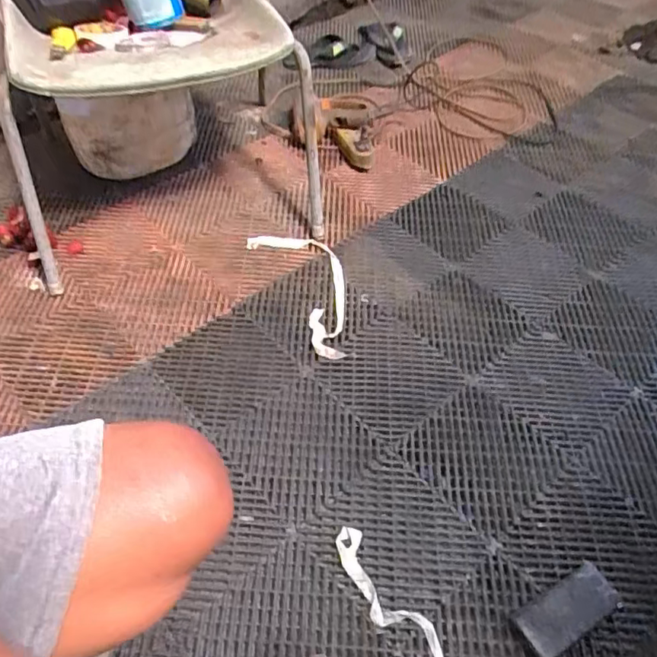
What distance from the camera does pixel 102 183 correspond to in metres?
1.28

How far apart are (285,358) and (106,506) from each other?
613mm

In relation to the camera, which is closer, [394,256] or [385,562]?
[385,562]

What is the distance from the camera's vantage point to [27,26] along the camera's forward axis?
0.94m

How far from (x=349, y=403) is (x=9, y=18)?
858mm

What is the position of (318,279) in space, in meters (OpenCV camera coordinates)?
(-0.020, -0.093, 1.078)

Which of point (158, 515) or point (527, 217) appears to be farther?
point (527, 217)

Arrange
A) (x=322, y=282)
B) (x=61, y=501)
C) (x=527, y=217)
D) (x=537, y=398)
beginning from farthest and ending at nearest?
1. (x=527, y=217)
2. (x=322, y=282)
3. (x=537, y=398)
4. (x=61, y=501)

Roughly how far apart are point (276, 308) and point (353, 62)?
881 millimetres

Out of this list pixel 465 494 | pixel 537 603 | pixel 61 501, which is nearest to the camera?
pixel 61 501

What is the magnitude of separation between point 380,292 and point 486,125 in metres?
0.64

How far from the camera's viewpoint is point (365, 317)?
40.30 inches

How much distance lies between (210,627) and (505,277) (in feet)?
2.70

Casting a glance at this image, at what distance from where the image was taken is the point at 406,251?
1.17m

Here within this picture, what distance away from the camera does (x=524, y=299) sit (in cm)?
108.9

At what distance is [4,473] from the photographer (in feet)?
1.22

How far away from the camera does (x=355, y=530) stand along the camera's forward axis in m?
0.77

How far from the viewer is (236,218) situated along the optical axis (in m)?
1.20

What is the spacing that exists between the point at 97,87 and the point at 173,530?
0.70 metres

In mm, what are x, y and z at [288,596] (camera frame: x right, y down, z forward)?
(-54, 358, 720)

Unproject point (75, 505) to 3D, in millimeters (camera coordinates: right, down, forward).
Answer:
(-168, 118, 357)

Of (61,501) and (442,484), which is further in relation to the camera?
(442,484)

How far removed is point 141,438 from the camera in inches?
15.89
